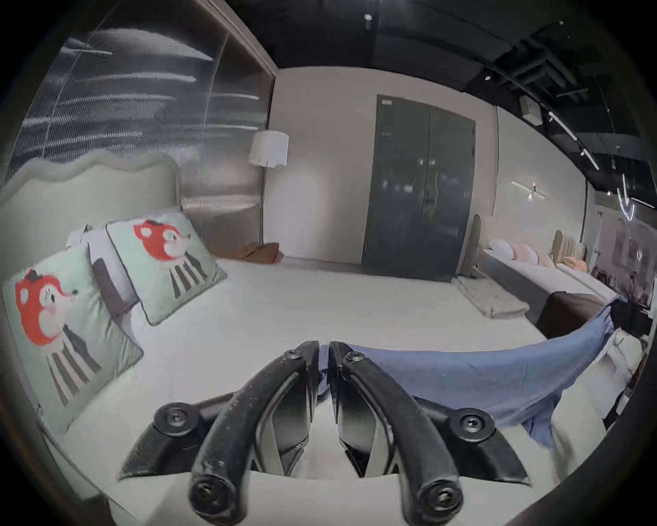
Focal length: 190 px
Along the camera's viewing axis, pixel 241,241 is 2.0 meters out.
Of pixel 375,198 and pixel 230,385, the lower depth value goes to pixel 230,385.
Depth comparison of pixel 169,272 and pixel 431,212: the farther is pixel 431,212.
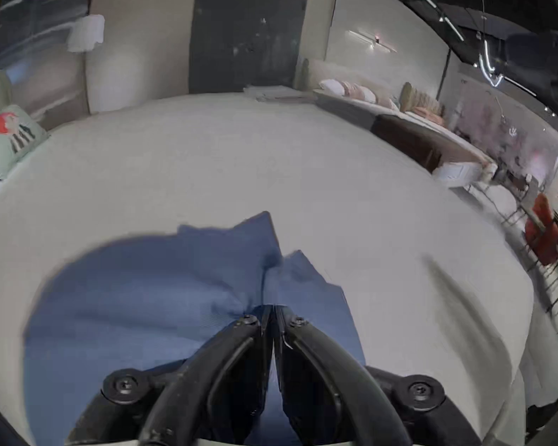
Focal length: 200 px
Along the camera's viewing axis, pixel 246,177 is 0.3 meters out.
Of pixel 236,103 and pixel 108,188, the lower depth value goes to pixel 108,188.
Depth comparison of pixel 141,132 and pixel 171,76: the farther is pixel 171,76.
